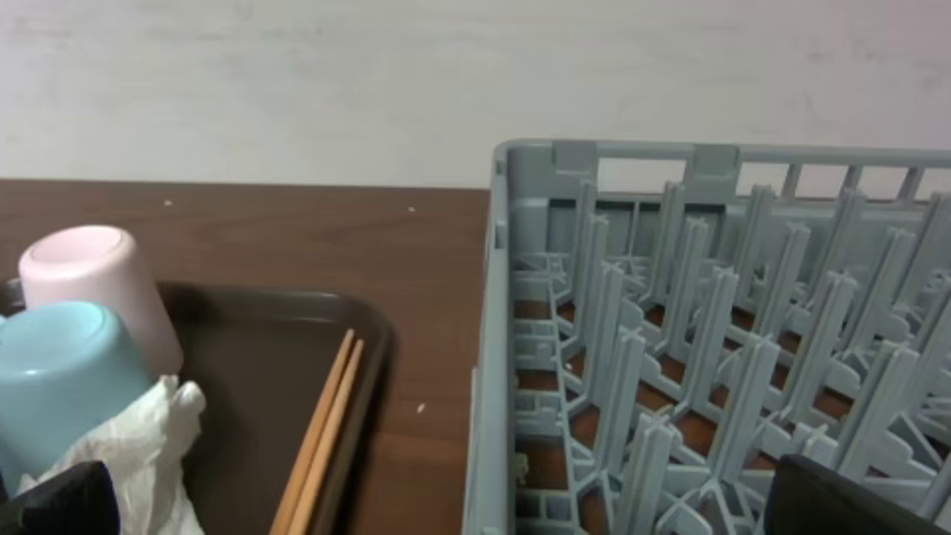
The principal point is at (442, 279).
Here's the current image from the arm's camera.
**Question:** How far and in which direction is the light-blue cup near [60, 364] from the gripper's fingertips? Give it as x, y, z in m using camera axes x right, y down, z forward.
**Answer:** (-0.149, -0.002, 0.154)

